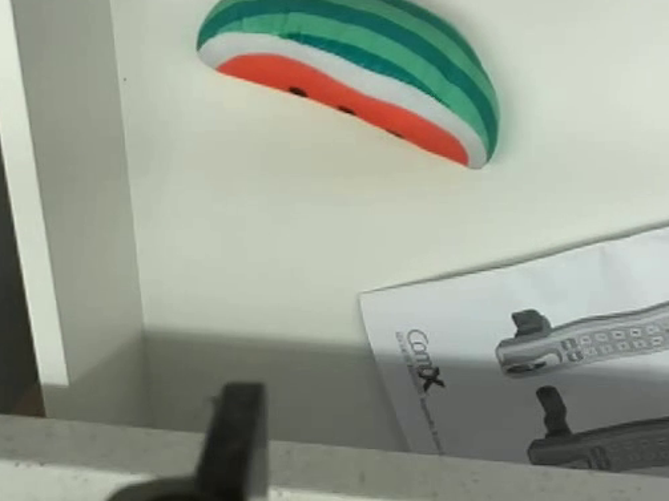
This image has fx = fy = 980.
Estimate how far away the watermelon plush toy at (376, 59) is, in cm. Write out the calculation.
True size: about 12.6 cm
Endpoints: (220, 0), (496, 105)
Size in the image = sqrt((496 - 220)^2 + (105 - 0)^2) = 295 px
Distance from the camera = focal length * true size / size in the image = 980 * 12.6 / 295 = 41.9 cm
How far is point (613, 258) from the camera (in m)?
0.447
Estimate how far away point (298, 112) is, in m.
0.451
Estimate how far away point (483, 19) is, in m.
0.413
